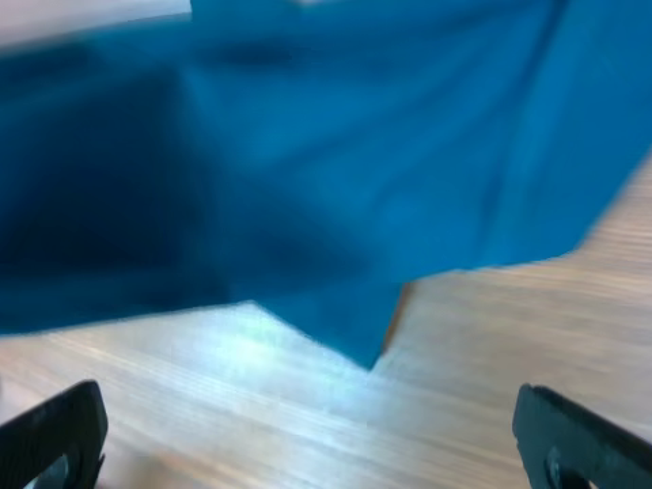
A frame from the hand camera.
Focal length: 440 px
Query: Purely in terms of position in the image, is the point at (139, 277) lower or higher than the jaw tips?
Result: Higher.
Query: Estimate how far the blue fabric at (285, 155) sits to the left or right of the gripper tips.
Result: 0.022 metres to the left.
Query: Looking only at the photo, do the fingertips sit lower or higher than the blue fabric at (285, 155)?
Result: Lower.
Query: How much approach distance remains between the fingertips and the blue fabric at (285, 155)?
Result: 0.207 metres.
